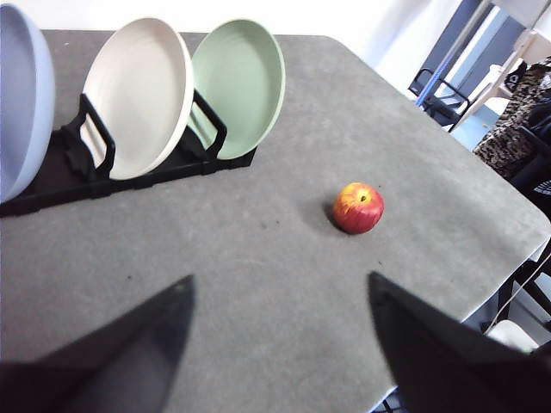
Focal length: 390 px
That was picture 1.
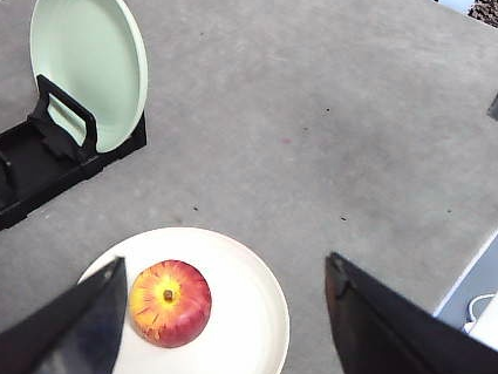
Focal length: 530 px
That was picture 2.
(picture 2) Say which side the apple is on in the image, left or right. Left.
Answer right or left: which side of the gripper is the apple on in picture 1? Right.
